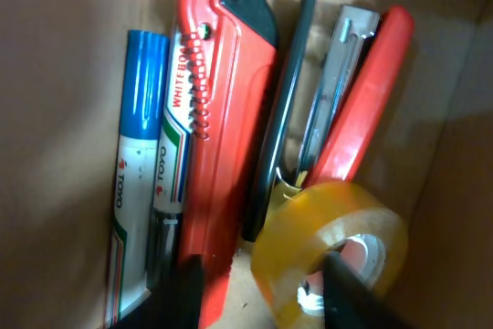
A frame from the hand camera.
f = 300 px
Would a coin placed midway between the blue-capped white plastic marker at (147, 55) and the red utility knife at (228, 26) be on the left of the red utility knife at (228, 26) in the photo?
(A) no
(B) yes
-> B
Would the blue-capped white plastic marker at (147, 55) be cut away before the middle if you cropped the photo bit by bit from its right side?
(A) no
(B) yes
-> A
